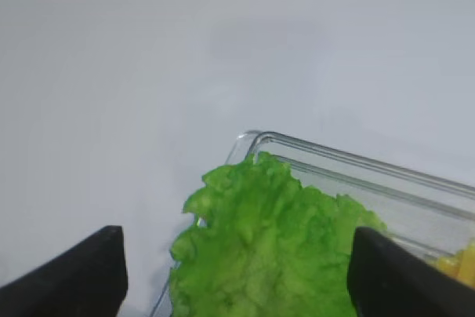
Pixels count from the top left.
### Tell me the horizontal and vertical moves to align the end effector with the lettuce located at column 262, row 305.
Right by 1.1 cm / down by 5.3 cm.

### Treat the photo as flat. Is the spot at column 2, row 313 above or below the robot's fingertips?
Below.

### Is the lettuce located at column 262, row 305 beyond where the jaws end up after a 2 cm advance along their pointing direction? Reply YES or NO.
YES.

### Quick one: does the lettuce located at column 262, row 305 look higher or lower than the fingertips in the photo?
Lower.

